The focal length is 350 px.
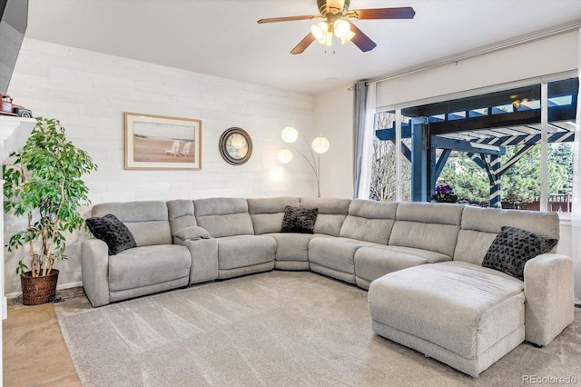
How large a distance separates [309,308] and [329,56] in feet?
9.48

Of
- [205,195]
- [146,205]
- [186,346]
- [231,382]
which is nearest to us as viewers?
[231,382]

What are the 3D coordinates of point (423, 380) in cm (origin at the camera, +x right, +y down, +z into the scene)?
(80, 112, 210)

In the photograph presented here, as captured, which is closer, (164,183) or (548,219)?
(548,219)

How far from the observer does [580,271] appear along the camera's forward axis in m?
3.29

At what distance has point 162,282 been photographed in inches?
143

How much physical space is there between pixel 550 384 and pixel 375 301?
1.10 metres

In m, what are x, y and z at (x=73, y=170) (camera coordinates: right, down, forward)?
(-2.16, -0.23, 3.48)

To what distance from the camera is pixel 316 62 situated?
440 centimetres

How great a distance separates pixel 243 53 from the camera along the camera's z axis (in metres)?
4.09

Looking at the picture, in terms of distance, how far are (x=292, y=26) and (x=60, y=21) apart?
86.1 inches

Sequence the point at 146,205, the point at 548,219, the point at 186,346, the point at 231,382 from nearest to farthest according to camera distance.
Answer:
the point at 231,382, the point at 186,346, the point at 548,219, the point at 146,205

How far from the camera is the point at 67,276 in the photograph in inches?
155

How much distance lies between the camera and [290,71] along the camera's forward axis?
15.7 feet

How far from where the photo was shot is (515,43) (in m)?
3.70

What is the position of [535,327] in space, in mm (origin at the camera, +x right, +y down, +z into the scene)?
(1735, 950, 2473)

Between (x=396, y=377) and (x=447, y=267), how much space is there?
121 centimetres

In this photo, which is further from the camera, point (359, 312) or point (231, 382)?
point (359, 312)

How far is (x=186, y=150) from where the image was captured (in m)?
4.79

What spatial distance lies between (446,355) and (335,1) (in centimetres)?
250

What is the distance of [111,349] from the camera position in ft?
8.16

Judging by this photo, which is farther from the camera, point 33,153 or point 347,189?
point 347,189

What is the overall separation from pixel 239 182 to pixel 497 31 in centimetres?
371
